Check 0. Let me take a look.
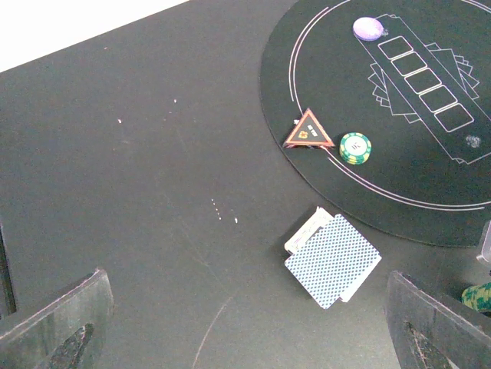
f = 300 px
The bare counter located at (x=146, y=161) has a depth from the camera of 41.0 centimeters.
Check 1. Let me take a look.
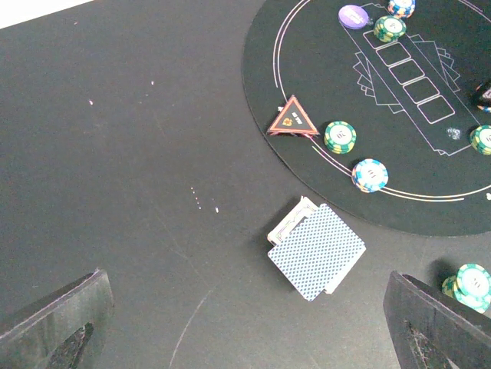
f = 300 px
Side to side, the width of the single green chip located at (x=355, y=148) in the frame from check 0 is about 4.2 centimeters.
